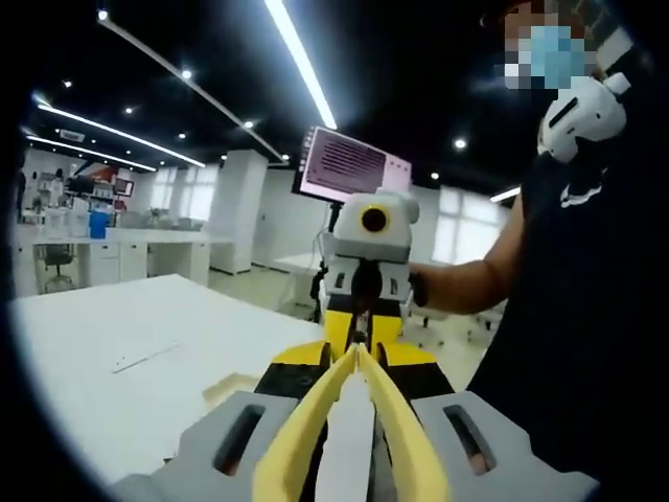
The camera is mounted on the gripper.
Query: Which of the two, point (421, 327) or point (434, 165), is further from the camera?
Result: point (434, 165)
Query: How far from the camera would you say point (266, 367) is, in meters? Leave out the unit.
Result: 0.5
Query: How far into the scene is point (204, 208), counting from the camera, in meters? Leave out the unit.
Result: 4.4
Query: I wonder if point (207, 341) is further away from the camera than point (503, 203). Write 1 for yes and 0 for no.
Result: 0
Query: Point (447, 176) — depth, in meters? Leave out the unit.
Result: 4.3
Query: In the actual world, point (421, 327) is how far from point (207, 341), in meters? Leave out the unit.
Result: 3.0
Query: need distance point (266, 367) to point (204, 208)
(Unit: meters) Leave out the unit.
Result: 5.2
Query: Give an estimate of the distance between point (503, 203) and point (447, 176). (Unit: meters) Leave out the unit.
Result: 1.8
